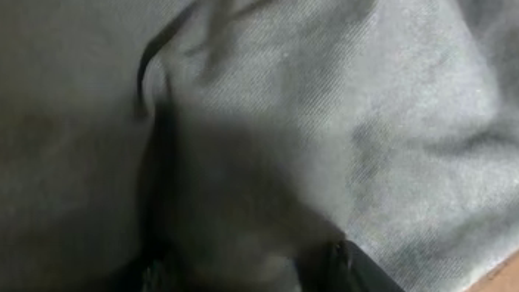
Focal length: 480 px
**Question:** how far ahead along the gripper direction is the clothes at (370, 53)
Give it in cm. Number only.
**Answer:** 3

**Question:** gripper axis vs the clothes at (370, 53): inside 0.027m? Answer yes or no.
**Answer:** No

